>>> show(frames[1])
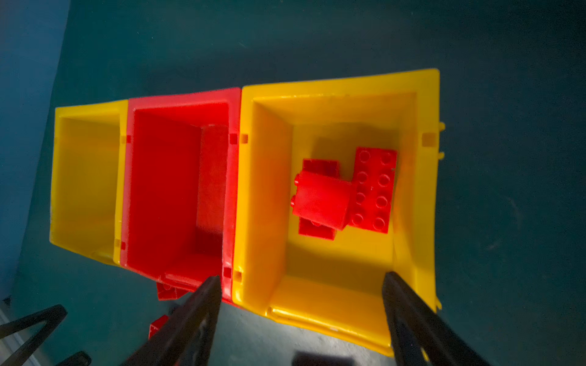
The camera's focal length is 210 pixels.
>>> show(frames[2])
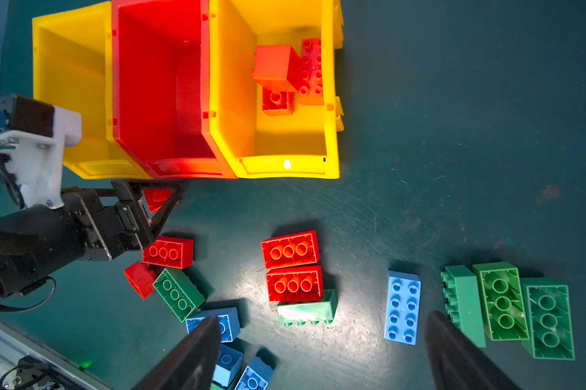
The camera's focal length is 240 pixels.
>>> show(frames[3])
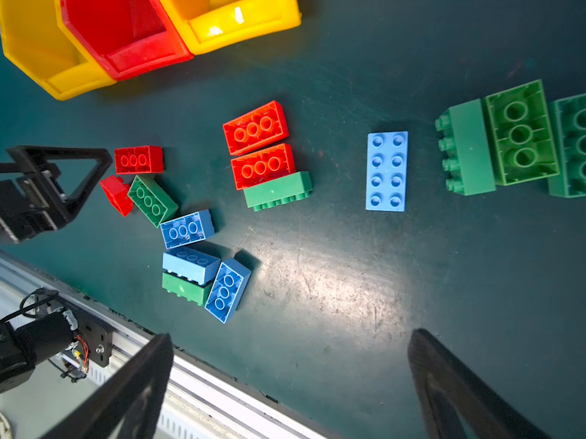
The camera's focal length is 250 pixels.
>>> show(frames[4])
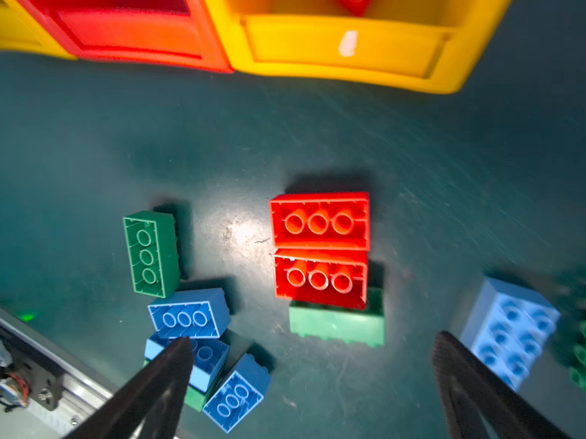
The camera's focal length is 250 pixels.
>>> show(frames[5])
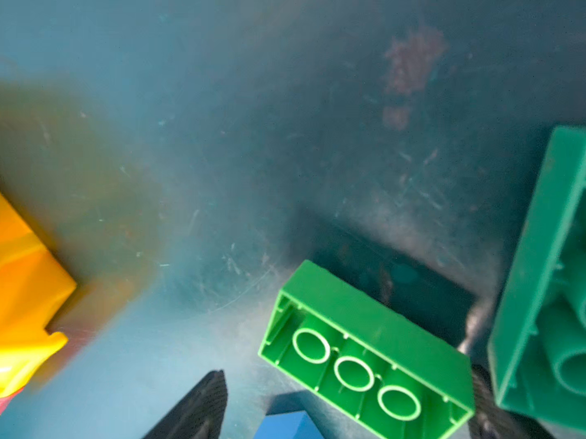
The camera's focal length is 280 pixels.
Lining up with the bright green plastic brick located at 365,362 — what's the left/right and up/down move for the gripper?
Right: 0.4 in and up: 0.6 in.
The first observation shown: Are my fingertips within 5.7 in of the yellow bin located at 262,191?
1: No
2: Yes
2
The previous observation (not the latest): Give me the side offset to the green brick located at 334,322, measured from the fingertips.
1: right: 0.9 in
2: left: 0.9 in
1
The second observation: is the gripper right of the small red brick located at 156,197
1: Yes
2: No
1
